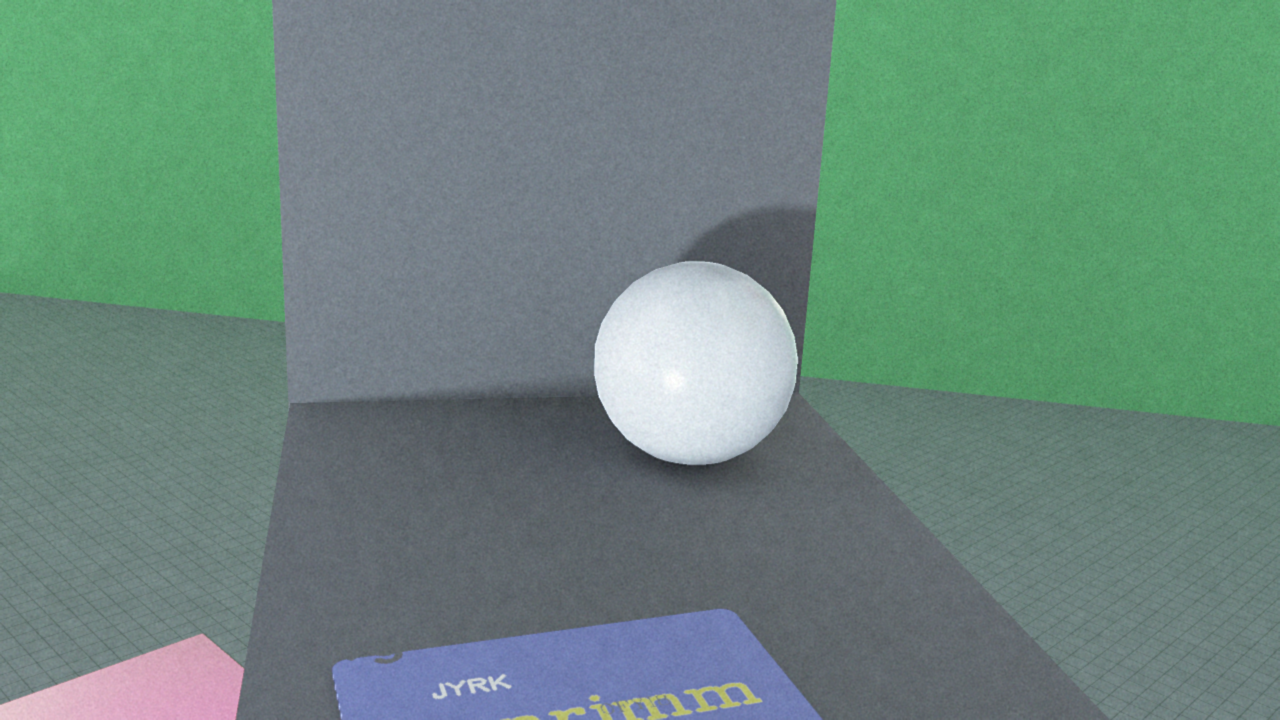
Q1. Which of the spot at pixel [309, 272] or the ball located at [695, 363] is the shorter distance from the camera? Reply in plain English.
A1. The ball located at [695, 363], it seems.

Q2. Which of the spot at pixel [381, 146] or the spot at pixel [949, 317] is the shorter distance from the camera? Reply in plain English.
A2. The spot at pixel [381, 146], it seems.

Q3. Which of the spot at pixel [272, 260] or the spot at pixel [615, 432] is the shorter distance from the camera? Reply in plain English.
A3. The spot at pixel [615, 432], it seems.

Q4. Which of the spot at pixel [738, 634] or the spot at pixel [233, 696] is the shorter distance from the camera? Reply in plain English.
A4. The spot at pixel [738, 634], it seems.

Q5. Measure the straight-line distance from the spot at pixel [738, 634] to the ball located at [695, 363]. Reply in plain English.
A5. ~81mm

Q6. How far is the spot at pixel [381, 146] from the spot at pixel [272, 260]? Reply in plain English.
A6. It comes to 4056mm.

